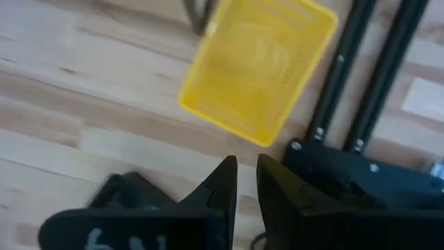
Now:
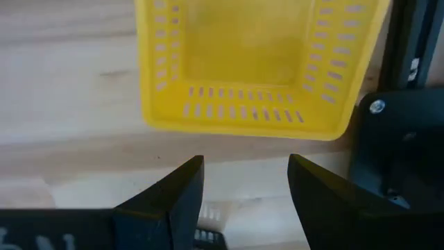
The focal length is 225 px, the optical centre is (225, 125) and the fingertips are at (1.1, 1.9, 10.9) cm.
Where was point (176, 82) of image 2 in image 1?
[197, 94]
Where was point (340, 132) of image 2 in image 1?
[267, 144]
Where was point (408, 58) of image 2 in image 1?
[316, 126]
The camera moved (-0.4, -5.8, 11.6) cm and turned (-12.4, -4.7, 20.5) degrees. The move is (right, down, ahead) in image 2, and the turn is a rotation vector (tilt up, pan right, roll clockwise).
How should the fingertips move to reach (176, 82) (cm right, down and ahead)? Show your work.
Match in image 1: (197, 94)
Lens distortion: small
Corrected for the turn = (197, 94) rotated by (12.4, 4.7, -20.5) degrees = (196, 53)
Shift in y = 53 - 82 = -29 px
Pixels from centre = 53 - 125 = -72 px
Depth = (focal length * move down - pixels from centre * move ahead) / shift = (225 * (-5.8) - (-72) * 11.6) / (-29) = (-1305 - (-835.2)) / (-29) = -469.8 / (-29) = 16.2 cm
Right of the camera = (x - centre x) * depth / focal length = (176 - 225) * 16.2 / 225 = -3.5 cm
Down from the camera = (y - centre y) * depth / focal length = (82 - 125) * 16.2 / 225 = -3.1 cm
From the fingertips = (right, down, depth) - fingertips = (-3.5, -3.1, 16.2) - (1.1, 1.9, 10.9) = (-4.6, -5.0, 5.3) cm
Between the fingers? no
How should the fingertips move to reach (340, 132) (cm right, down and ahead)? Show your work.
Match in image 1: (267, 144)
Lens distortion: small
Corrected for the turn = (267, 144) rotated by (12.4, 4.7, -20.5) degrees = (282, 76)
Shift in x = 282 - 340 = -58 px
Pixels from centre = 282 - 225 = 57 px
Depth = (focal length * move right - pixels from centre * move ahead) / shift = (225 * (-0.4) - 57 * 11.6) / (-58) = (-90 - 661.2) / (-58) = -751.2 / (-58) = 13.0 cm
Right of the camera = (x - centre x) * depth / focal length = (340 - 225) * 13.0 / 225 = 6.6 cm
Down from the camera = (y - centre y) * depth / focal length = (132 - 125) * 13.0 / 225 = 0.4 cm
From the fingertips = (right, down, depth) - fingertips = (6.6, 0.4, 13.0) - (1.1, 1.9, 10.9) = (5.5, -1.5, 2.1) cm
Between the fingers? no
